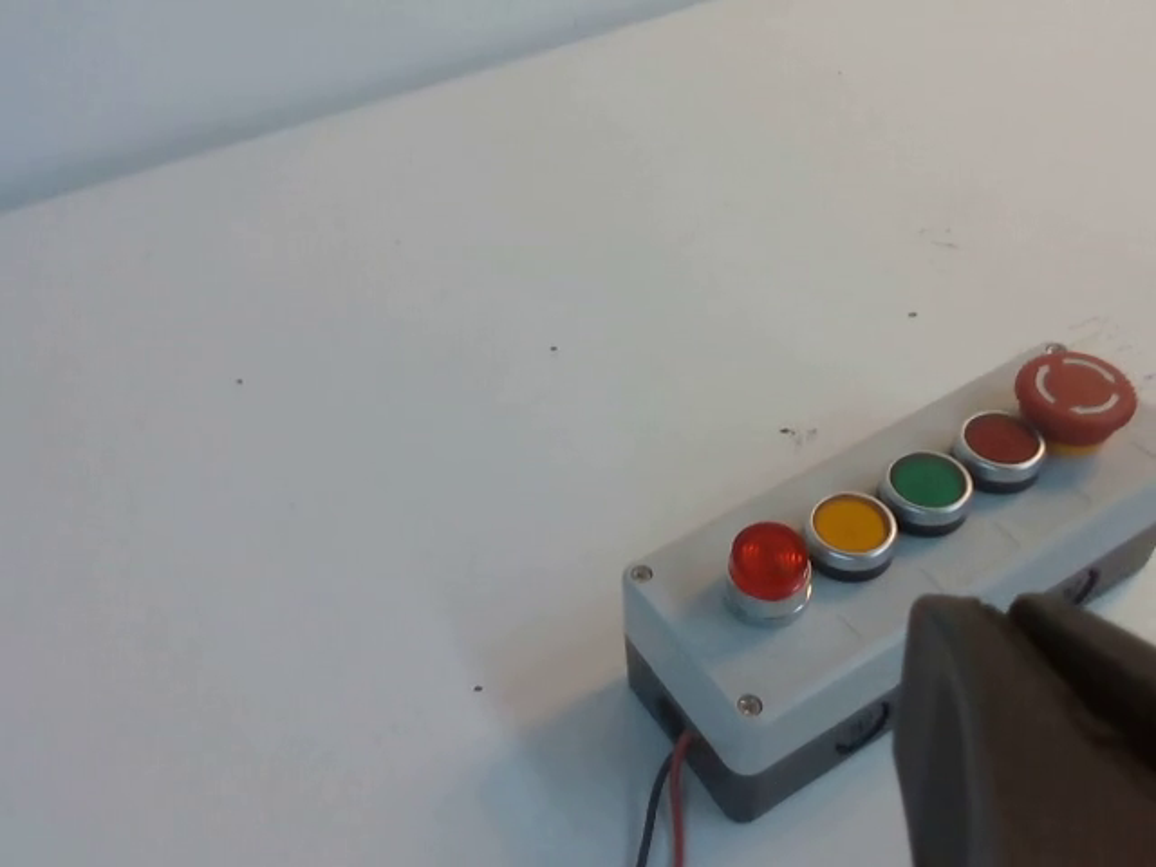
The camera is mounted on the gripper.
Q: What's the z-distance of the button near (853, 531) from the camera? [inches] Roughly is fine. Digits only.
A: 14
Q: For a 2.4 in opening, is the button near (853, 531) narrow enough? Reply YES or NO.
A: YES
